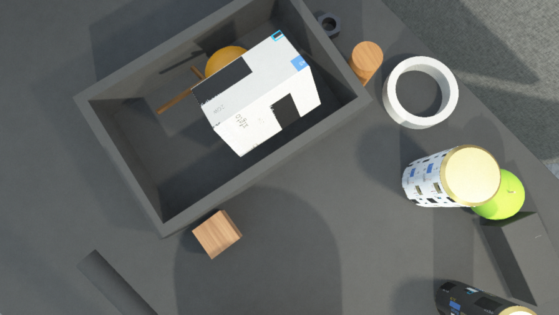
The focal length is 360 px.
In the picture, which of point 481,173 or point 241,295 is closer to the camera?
point 481,173

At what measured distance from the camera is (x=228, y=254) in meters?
0.48

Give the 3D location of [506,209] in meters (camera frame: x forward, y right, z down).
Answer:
(0.443, 0.277, 0.063)

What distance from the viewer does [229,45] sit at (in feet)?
1.71

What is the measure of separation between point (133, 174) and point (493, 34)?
801 millimetres

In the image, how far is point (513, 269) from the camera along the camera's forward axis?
0.46 meters

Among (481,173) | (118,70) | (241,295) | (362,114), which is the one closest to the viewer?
(481,173)

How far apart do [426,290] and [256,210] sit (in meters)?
0.25

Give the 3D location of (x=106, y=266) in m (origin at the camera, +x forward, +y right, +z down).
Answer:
(0.348, -0.166, 0.104)

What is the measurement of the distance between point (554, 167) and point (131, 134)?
1589mm

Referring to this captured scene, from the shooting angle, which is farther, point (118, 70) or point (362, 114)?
point (362, 114)

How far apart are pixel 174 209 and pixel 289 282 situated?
0.18 meters

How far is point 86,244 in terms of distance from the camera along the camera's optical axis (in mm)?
482

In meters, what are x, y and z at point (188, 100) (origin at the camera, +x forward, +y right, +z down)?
(0.509, -0.128, -0.079)

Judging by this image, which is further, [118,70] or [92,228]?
[92,228]

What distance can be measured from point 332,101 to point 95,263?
1.150 ft

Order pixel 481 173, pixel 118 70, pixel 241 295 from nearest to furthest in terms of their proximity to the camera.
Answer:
1. pixel 481 173
2. pixel 118 70
3. pixel 241 295

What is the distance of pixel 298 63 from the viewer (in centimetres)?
37.7

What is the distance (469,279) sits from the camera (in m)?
0.49

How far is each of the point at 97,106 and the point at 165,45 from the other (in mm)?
116

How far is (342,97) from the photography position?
1.602 feet

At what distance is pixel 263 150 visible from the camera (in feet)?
1.64

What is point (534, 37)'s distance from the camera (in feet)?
2.38
